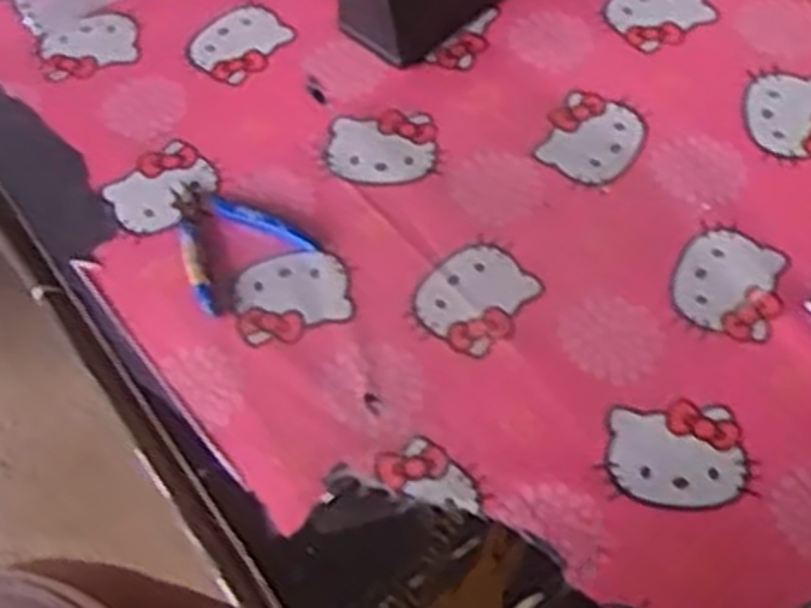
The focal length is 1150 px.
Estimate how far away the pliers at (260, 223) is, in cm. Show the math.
Edge pixels: (201, 308), (316, 240)
Actual size across the view: about 9.2 cm
Size in the image = sqrt((316 - 201)^2 + (308 - 240)^2) = 134 px
Depth = focal length * actual size / size in the image = 1150 * 9.2 / 134 = 79.0 cm
